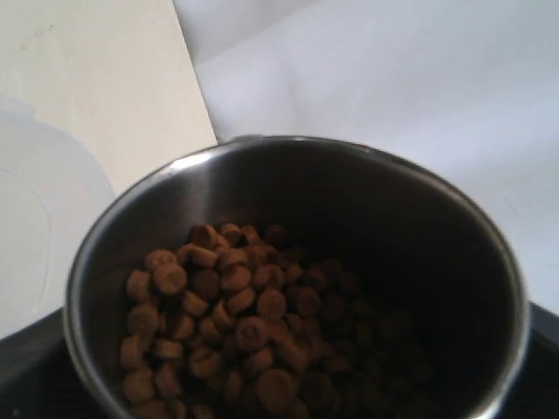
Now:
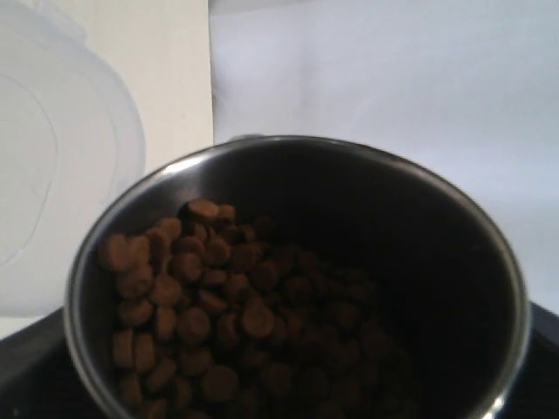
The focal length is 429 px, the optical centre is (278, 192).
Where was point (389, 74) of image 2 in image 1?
[366, 65]
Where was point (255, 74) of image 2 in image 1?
[247, 105]
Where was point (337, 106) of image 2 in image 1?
[328, 110]
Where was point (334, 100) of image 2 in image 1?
[324, 106]
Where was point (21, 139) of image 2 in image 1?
[45, 222]
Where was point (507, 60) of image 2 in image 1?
[474, 15]
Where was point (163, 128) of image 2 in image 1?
hidden
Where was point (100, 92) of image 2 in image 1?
[108, 162]
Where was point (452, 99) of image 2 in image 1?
[433, 68]
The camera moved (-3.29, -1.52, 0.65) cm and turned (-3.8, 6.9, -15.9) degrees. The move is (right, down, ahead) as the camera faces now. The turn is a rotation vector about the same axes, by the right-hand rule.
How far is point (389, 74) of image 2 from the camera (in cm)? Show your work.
Same point in image 1: (366, 65)
Lens distortion: small
With the camera's turn undone = (366, 65) rotated by (3.8, -6.9, 15.9) degrees = (350, 59)
Shift in x = 350 - 389 = -39 px
Pixels from centre = 350 - 278 = 72 px
Depth = (focal length · move right - pixels from centre · move ahead) / shift = (429 · (-3.29) - 72 · 0.65) / (-39) = (-1411.41 - 46.8) / (-39) = -1458.21 / (-39) = 37.4 cm
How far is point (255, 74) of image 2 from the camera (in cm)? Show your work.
Same point in image 1: (247, 105)
Lens distortion: small
With the camera's turn undone = (247, 105) rotated by (3.8, -6.9, 15.9) degrees = (224, 61)
Shift in x = 224 - 255 = -31 px
Pixels from centre = 224 - 278 = -54 px
Depth = (focal length · move right - pixels from centre · move ahead) / shift = (429 · (-3.29) - (-54) · 0.65) / (-31) = (-1411.41 - (-35.1)) / (-31) = -1376.31 / (-31) = 44.4 cm
